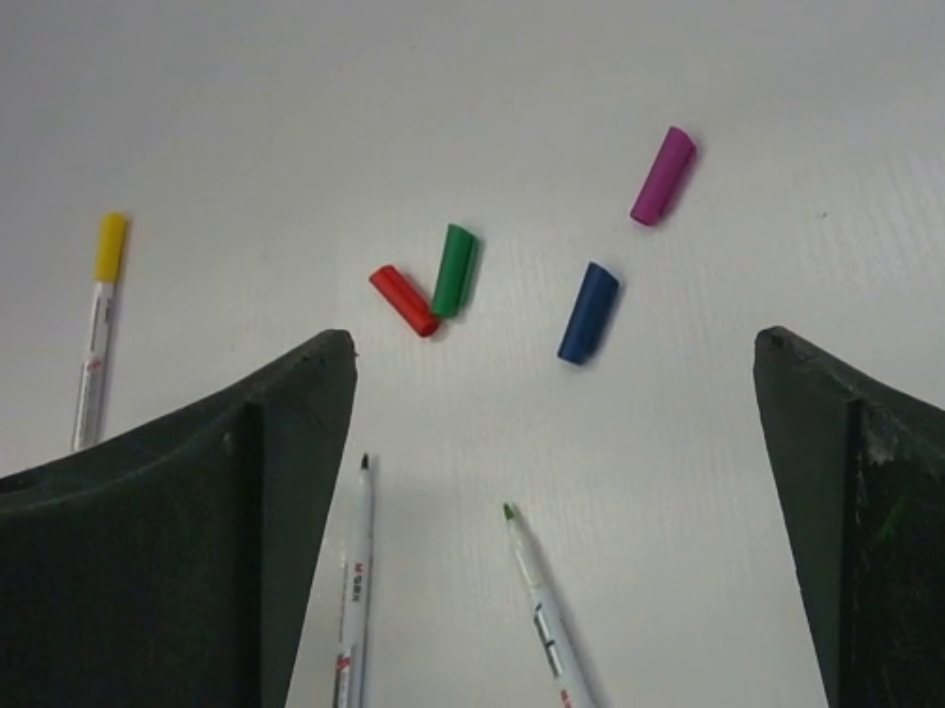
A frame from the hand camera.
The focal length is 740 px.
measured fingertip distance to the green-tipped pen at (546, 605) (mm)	168
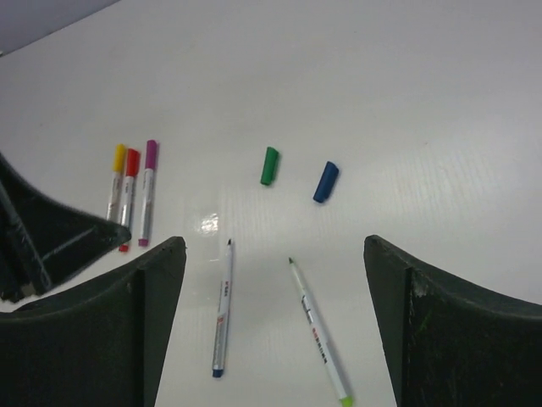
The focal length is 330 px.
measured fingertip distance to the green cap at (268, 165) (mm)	218
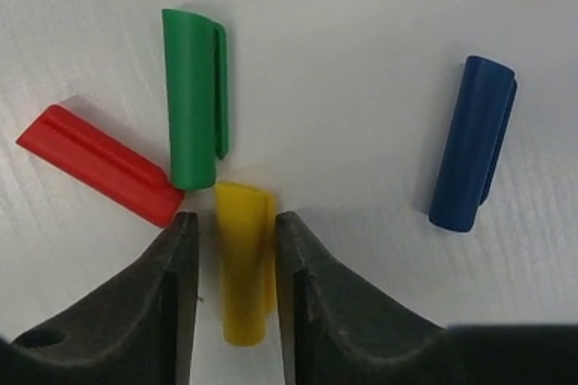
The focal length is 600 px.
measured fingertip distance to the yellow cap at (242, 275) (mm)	13
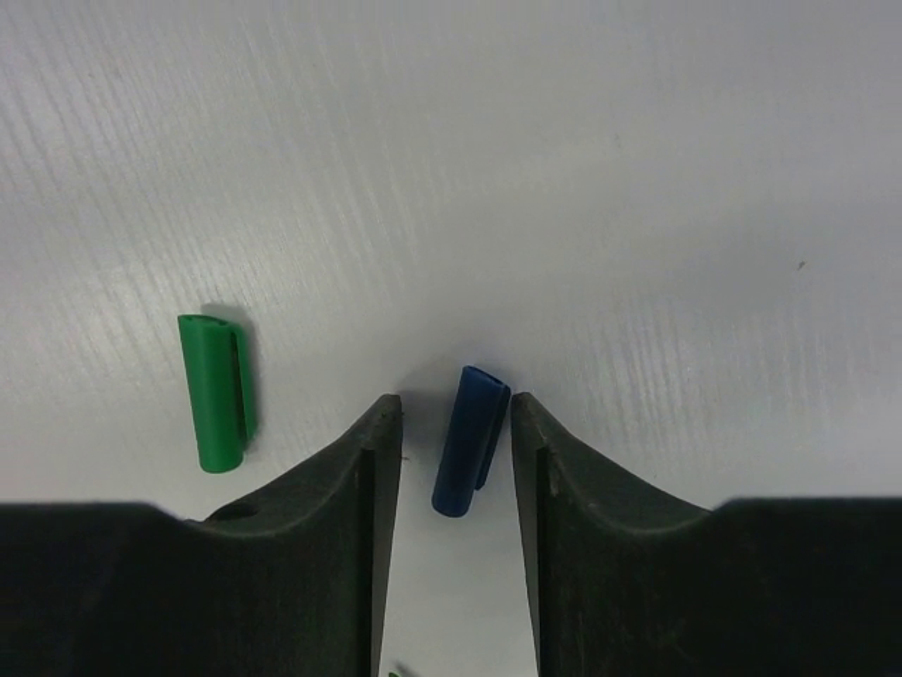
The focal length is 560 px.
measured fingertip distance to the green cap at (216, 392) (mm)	61
